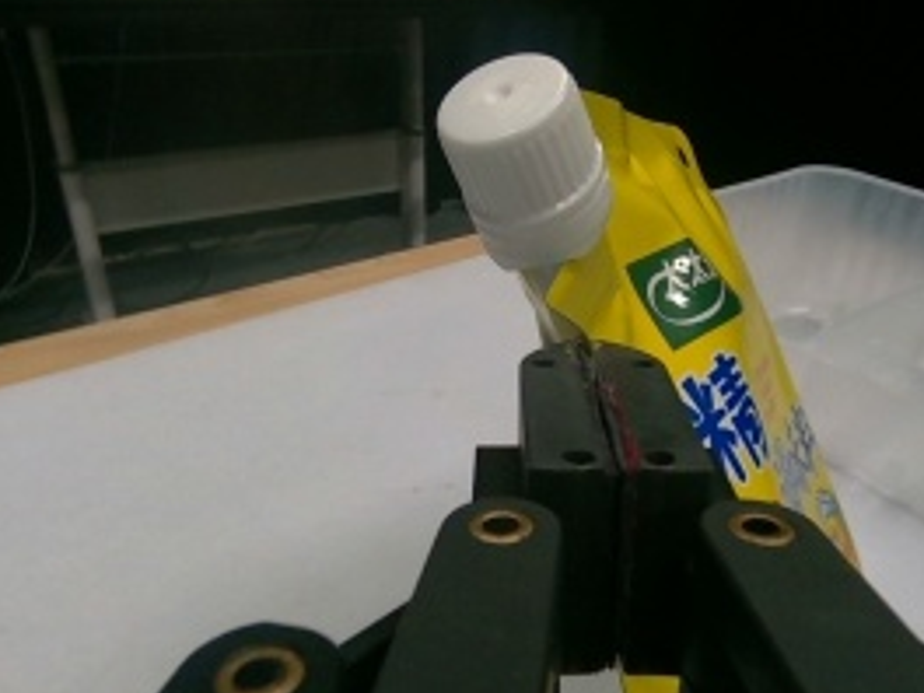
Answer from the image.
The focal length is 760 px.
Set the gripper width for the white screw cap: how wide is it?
2.3 centimetres.
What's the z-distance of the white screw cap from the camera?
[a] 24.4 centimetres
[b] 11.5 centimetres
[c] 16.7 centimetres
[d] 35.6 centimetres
[b] 11.5 centimetres
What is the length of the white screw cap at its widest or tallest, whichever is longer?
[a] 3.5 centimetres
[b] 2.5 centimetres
[a] 3.5 centimetres
